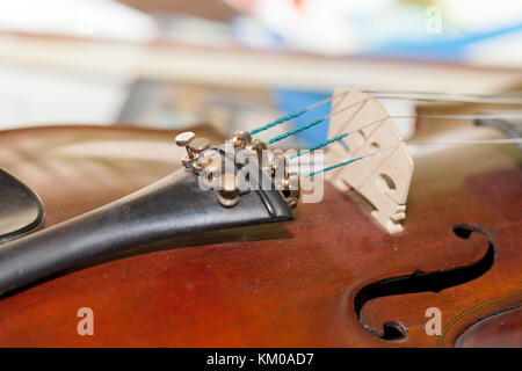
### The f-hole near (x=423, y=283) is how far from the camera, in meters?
Around 0.184 m.

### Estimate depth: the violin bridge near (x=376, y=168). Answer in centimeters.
Around 19.3 cm.

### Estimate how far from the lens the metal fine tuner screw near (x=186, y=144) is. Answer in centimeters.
Around 17.2 cm.

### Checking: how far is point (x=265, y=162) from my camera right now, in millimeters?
Around 177 mm.

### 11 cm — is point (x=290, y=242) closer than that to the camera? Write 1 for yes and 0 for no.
0

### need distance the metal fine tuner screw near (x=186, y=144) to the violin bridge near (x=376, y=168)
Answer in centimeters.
Around 5.3 cm.

